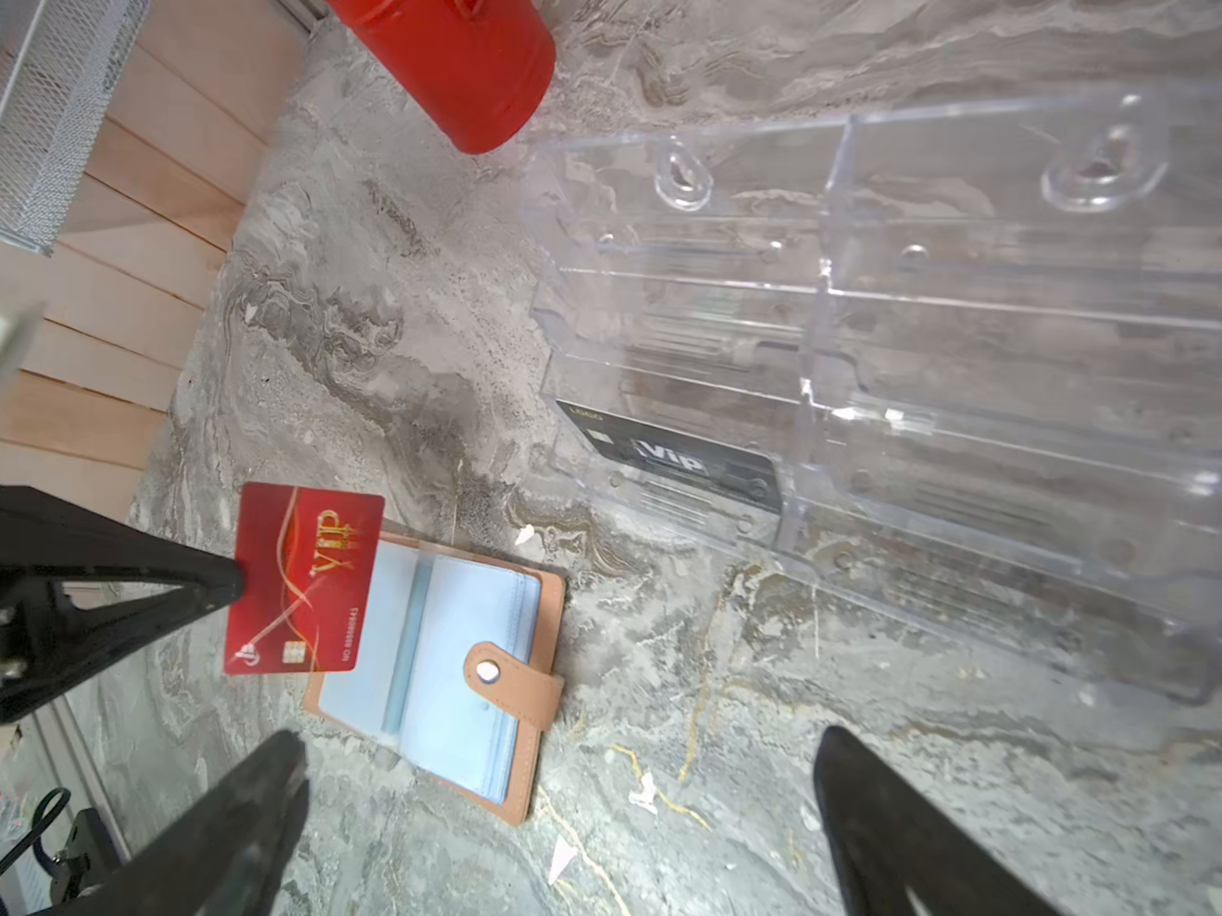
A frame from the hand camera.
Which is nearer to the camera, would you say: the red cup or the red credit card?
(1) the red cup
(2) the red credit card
(2)

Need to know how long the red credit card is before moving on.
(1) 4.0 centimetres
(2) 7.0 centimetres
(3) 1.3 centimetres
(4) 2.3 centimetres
(2)

